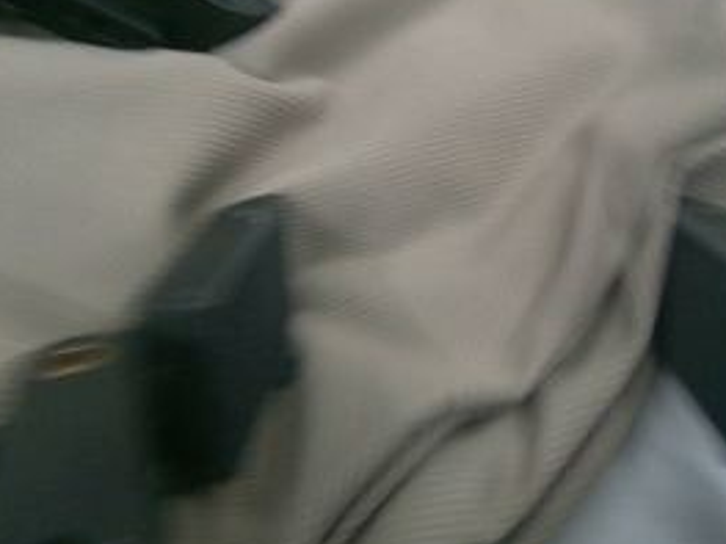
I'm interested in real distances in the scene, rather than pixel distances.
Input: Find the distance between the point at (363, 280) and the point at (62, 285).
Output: Around 1.9 inches, point to point.
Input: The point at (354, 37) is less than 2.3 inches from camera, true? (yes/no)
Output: No
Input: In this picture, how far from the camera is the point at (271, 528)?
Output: I'd say 3.3 inches.
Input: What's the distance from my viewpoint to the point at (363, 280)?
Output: Somewhere near 3.6 inches.
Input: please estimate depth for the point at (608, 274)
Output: The point at (608, 274) sits about 3.3 inches away.
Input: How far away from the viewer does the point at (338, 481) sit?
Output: Depth: 3.2 inches.
